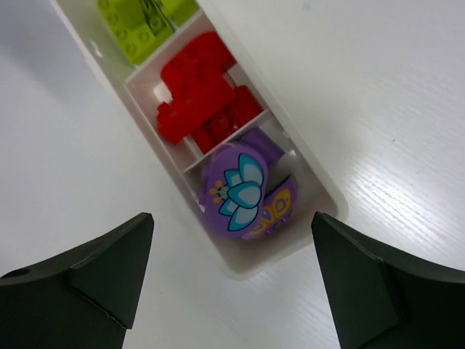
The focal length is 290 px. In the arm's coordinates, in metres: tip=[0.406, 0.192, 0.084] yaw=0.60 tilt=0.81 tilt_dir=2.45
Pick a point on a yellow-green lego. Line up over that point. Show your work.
Yellow-green lego: at (139, 27)
Where the gripper would land: (251, 204)
Error right in the image ~ -0.105 m
Error up in the image ~ 0.142 m
Image right, in the arm's axes = (cos(yaw), sin(yaw)) = (cos(0.60), sin(0.60)) = (0.825, 0.565)
Image up, in the arm's axes = (-sin(yaw), cos(yaw)) = (-0.565, 0.825)
Move = error right * image right + error up * image up = -0.105 * (0.825, 0.565) + 0.142 * (-0.565, 0.825) = (-0.167, 0.058) m
Target = tip + move = (0.406, 0.192) + (-0.167, 0.058) = (0.239, 0.250) m
Distance to move = sqrt((-0.167)**2 + 0.058**2) = 0.177 m
Already lined up (within 0.02 m)? 0.177 >= 0.02, so no
